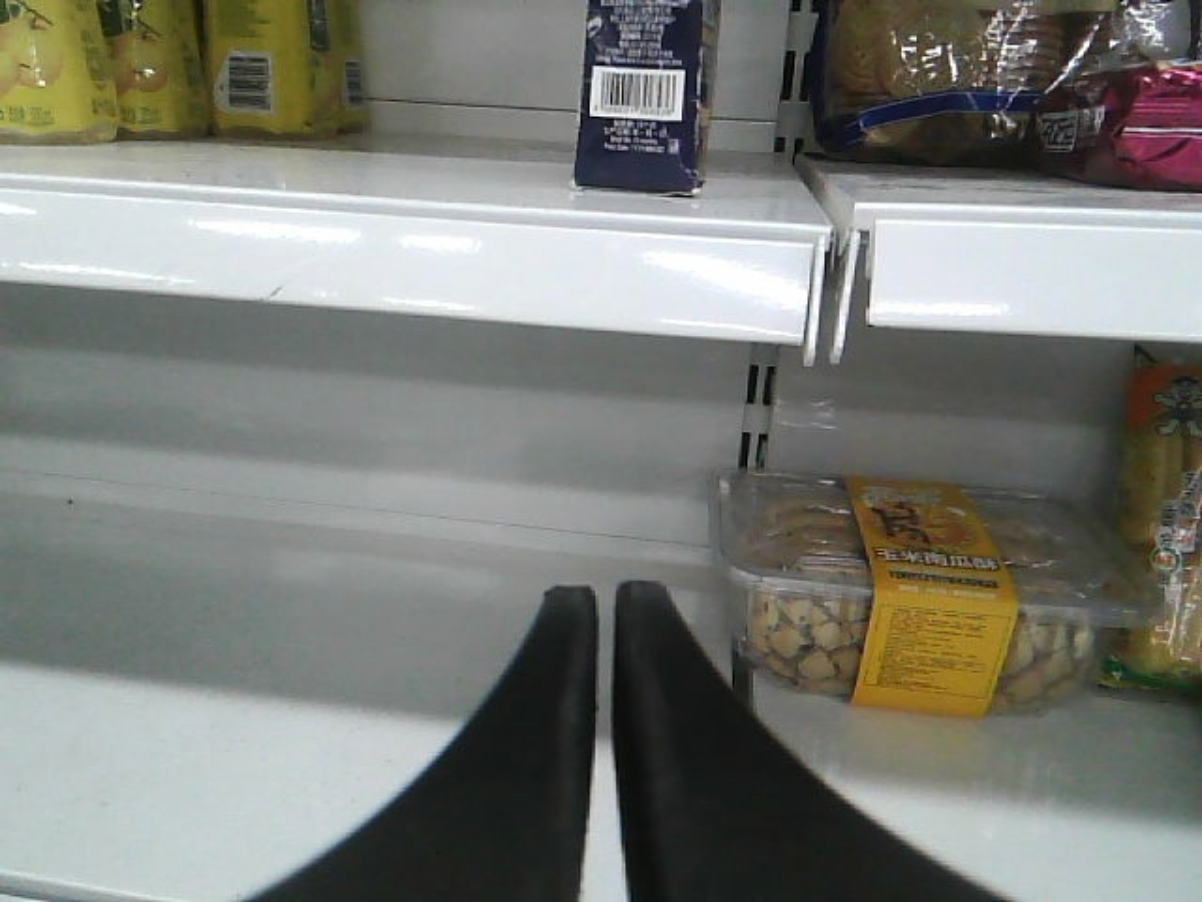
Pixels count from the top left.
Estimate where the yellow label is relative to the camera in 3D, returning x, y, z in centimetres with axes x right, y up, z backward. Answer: 17.9, -9.6, -48.9
